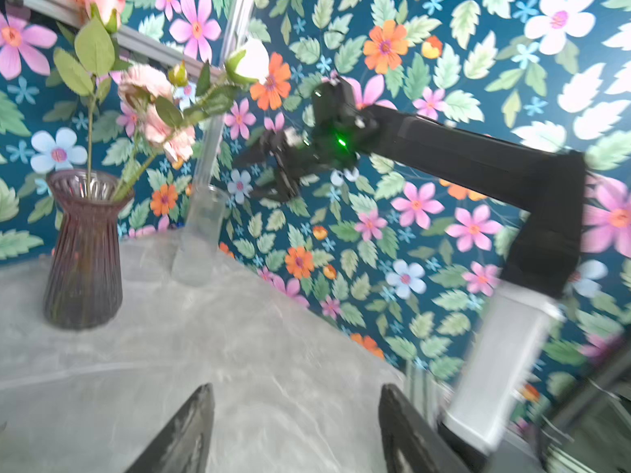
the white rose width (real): 56 mm
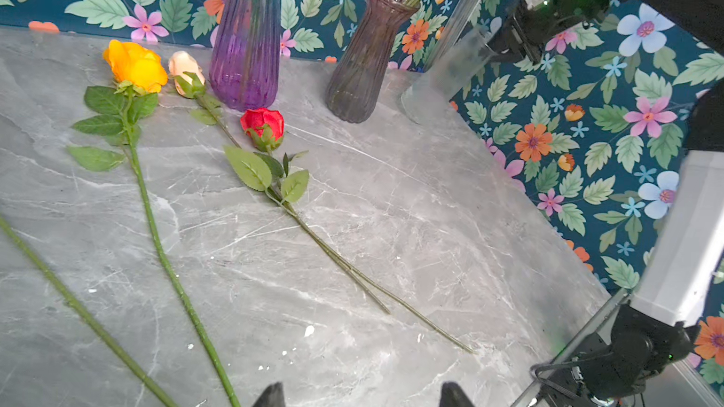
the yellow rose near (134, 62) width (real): 51 mm
